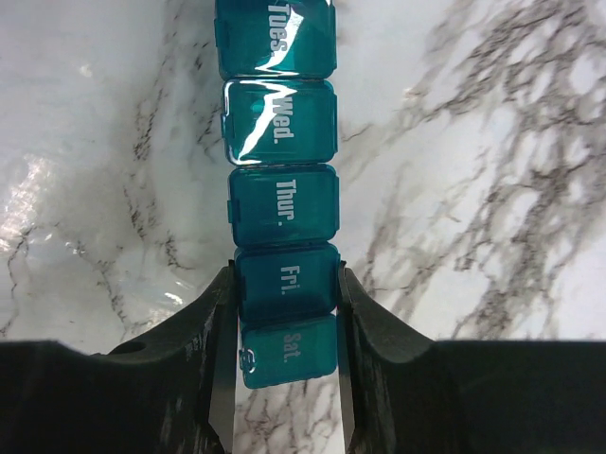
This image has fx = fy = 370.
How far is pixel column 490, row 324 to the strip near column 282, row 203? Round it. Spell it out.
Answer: eighteen centimetres
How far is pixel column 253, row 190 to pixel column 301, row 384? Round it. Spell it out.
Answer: thirteen centimetres
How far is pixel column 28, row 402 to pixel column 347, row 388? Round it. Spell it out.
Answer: seven centimetres
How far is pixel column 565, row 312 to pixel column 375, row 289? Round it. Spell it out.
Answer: fifteen centimetres
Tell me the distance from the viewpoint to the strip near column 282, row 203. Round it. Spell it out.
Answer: thirteen centimetres
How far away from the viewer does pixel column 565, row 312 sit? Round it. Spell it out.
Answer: twenty-five centimetres
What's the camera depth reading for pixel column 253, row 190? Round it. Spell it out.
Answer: thirteen centimetres
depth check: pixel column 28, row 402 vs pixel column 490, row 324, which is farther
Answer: pixel column 490, row 324
